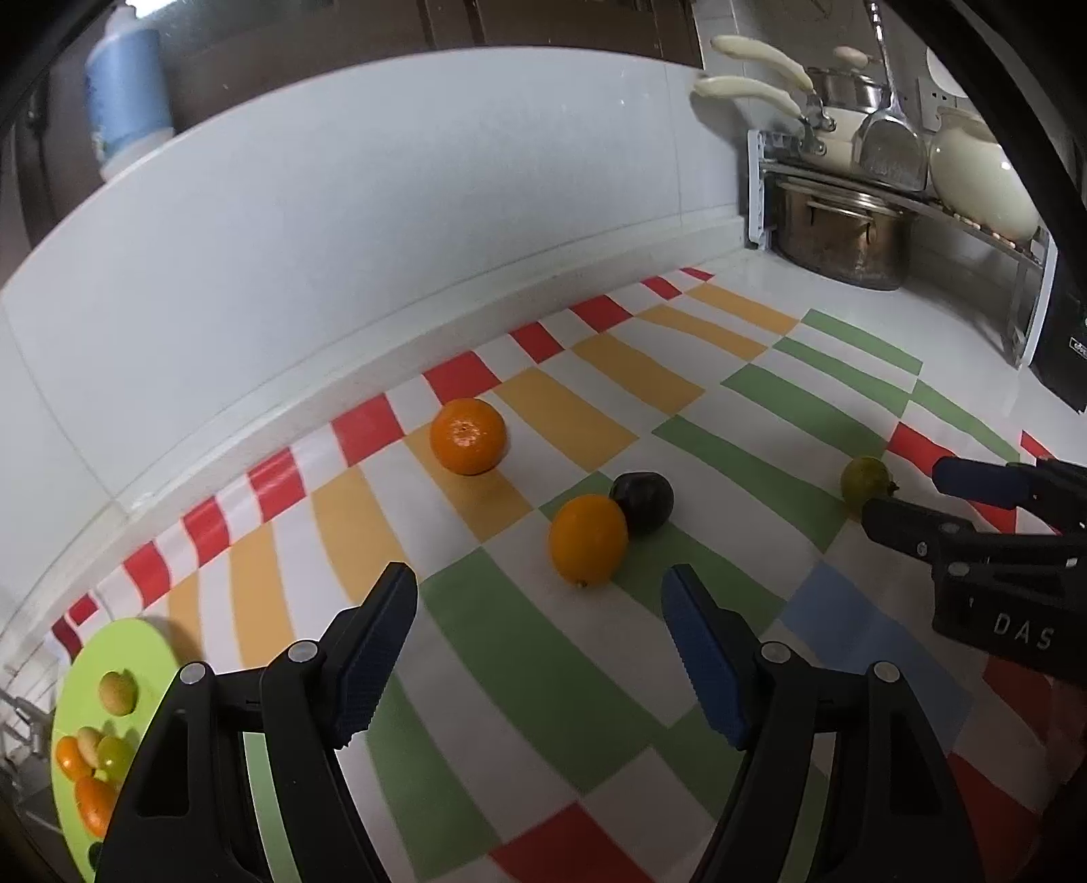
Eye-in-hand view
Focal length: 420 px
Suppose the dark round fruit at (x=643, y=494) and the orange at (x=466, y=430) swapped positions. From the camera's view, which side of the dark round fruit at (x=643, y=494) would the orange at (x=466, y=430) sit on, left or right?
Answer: right
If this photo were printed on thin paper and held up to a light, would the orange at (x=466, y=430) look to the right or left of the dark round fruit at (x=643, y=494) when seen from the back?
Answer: right
